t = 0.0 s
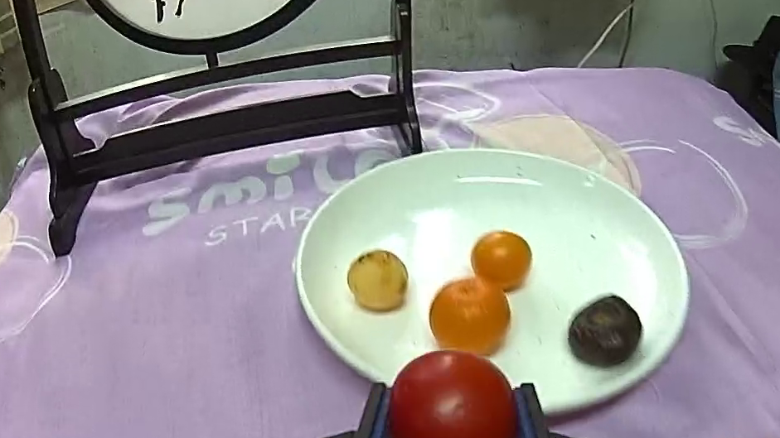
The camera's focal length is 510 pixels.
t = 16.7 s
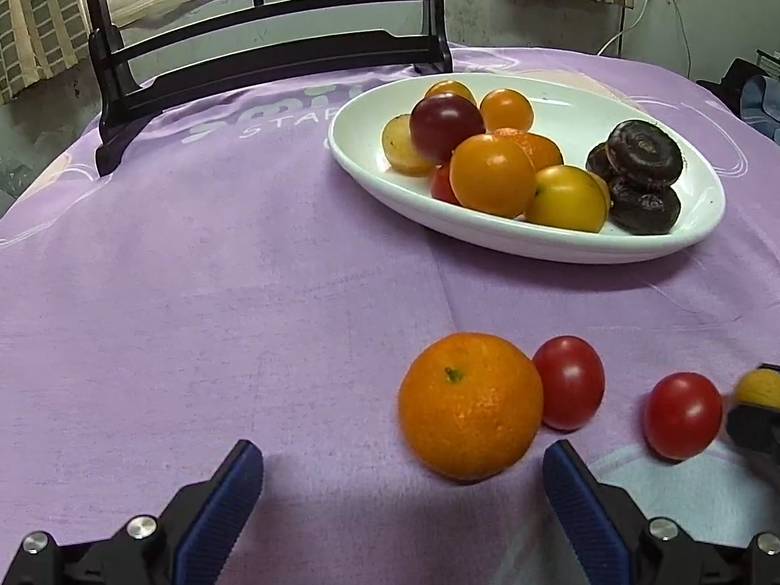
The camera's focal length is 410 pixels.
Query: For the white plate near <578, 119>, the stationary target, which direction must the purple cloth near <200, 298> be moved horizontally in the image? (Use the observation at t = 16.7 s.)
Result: right
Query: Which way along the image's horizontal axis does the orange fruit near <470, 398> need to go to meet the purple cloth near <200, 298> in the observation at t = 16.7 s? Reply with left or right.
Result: left
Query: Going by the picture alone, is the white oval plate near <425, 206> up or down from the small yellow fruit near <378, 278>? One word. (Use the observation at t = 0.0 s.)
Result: up
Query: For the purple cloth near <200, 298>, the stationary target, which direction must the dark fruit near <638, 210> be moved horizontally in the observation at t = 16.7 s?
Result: left
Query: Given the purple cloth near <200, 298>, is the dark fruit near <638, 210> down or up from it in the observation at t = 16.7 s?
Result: up
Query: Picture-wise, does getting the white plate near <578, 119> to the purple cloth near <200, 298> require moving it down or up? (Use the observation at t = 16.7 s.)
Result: down
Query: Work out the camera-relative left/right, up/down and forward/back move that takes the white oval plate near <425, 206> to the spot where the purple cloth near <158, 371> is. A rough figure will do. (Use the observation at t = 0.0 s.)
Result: 16 cm left, 11 cm down, 12 cm back
